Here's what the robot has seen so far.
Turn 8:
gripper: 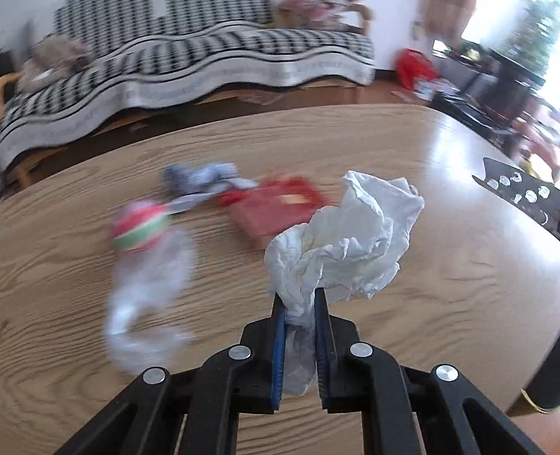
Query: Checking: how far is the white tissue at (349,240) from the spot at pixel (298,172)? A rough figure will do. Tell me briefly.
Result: It comes to 25cm.
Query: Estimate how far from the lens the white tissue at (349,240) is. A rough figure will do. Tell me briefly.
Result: 11cm.
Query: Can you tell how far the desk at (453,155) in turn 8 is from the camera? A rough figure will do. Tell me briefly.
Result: The desk at (453,155) in turn 8 sits about 40cm away.
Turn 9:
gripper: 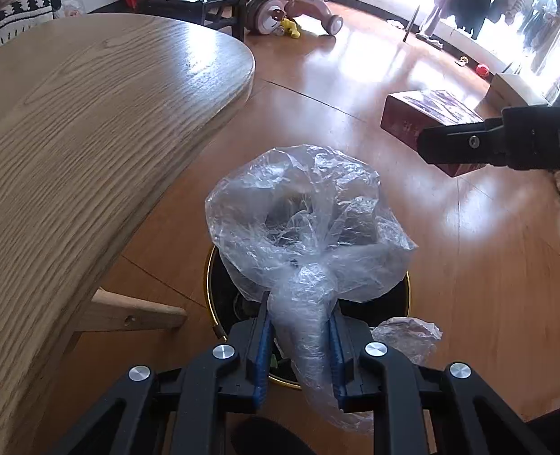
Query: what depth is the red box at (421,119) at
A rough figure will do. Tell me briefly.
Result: Depth: 12cm.
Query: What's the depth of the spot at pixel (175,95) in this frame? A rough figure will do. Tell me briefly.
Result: 14cm, roughly.
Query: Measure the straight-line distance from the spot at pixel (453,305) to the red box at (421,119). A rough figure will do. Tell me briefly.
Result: About 66cm.
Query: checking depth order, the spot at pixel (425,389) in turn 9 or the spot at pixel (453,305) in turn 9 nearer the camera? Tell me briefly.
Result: The spot at pixel (425,389) in turn 9 is in front.
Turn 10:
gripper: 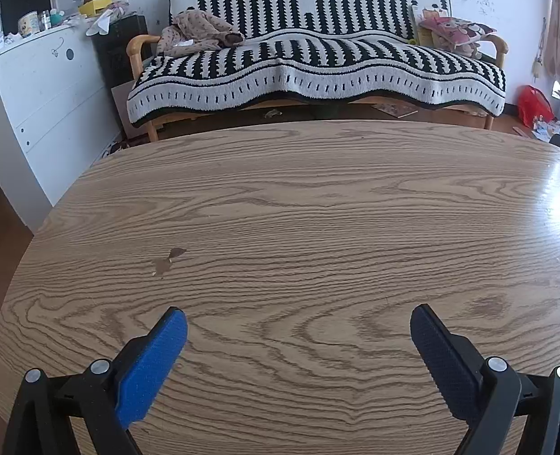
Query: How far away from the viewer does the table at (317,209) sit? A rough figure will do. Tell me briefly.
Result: Roughly 31cm from the viewpoint.
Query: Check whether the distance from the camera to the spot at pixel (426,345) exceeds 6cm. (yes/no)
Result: yes
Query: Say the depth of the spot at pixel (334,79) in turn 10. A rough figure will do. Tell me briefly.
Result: The spot at pixel (334,79) in turn 10 sits about 89cm away.
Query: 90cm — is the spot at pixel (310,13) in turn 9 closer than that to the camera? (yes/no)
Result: no
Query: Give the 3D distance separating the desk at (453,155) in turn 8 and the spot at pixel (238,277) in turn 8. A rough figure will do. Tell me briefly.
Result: Straight line: 41cm.
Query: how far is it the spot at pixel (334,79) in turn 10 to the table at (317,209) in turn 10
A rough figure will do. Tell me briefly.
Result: It comes to 79cm.
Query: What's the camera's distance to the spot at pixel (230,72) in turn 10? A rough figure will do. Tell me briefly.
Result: About 88cm from the camera.
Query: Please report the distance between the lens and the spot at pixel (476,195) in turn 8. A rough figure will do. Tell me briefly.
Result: It's about 33cm away.
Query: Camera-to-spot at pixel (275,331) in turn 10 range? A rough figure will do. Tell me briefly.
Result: It's roughly 21cm from the lens.
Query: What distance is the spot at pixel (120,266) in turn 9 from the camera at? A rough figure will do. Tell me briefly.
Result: 51cm, roughly.
